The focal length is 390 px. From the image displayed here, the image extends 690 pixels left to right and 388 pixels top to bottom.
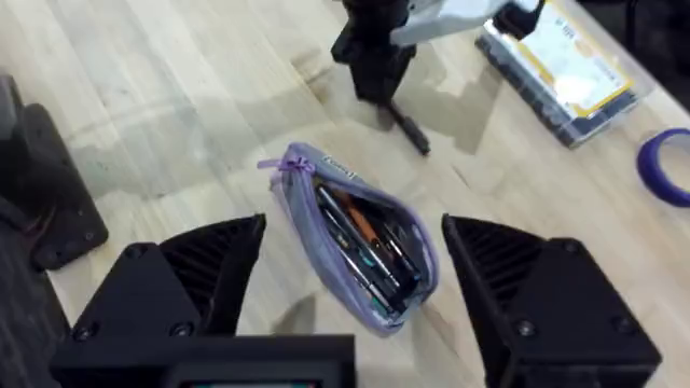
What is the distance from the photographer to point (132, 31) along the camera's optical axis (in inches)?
20.77

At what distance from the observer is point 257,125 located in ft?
1.616

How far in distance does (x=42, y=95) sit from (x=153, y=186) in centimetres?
19.5

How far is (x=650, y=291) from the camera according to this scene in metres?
0.451

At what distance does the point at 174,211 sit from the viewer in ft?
1.490

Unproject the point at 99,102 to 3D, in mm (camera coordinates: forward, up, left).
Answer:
(493, 107, 313)

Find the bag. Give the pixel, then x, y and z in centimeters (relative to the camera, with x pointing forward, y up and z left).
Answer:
(361, 243), at (42.1, -5.8, -1.3)

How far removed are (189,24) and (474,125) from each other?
0.406m

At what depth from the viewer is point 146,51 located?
0.519 meters

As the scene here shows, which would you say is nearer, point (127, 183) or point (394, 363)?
point (394, 363)

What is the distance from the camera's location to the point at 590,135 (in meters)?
0.478

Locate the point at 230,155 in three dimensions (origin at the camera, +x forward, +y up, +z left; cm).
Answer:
(47.9, 4.0, 14.5)

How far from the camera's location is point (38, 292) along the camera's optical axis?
1.261 m

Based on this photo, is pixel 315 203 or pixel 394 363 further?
pixel 394 363

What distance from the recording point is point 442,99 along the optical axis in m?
0.517

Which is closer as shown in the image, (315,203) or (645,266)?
(315,203)

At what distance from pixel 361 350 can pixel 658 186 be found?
1.328 feet

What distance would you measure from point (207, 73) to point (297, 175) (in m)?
0.225
